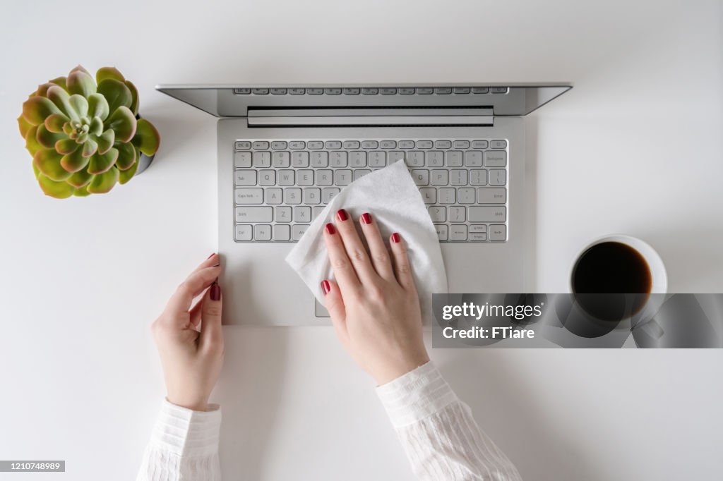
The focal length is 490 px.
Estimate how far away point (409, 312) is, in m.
0.49
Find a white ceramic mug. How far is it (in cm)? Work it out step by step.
Position in the image: (642, 250)
Edges: (580, 250), (664, 267)
Apparent span = √((664 − 580)² + (267 − 250)²) = 86 px
Physical span ≈ 7.9 cm
Distance = focal length × physical span ÷ apparent span = 490 × 7.9 ÷ 86 = 45.0 cm
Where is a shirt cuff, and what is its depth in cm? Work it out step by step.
Position in the image: (416, 395)
Edges: (384, 408), (448, 384)
Apparent span = √((448 − 384)² + (408 − 384)²) = 68 px
Physical span ≈ 6.5 cm
Distance = focal length × physical span ÷ apparent span = 490 × 6.5 ÷ 68 = 46.8 cm
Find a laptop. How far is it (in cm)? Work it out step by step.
Position in the image: (350, 147)
Edges: (219, 193), (523, 161)
Apparent span = √((523 − 219)² + (193 − 161)²) = 306 px
Physical span ≈ 30.7 cm
Distance = focal length × physical span ÷ apparent span = 490 × 30.7 ÷ 306 = 49.2 cm
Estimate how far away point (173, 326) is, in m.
0.48
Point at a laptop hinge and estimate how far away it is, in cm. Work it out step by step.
Position in the image: (371, 116)
Edges: (248, 118), (493, 116)
Apparent span = √((493 − 248)² + (118 − 116)²) = 245 px
Physical span ≈ 24.4 cm
Distance = focal length × physical span ÷ apparent span = 490 × 24.4 ÷ 245 = 48.8 cm
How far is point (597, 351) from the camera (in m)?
0.51
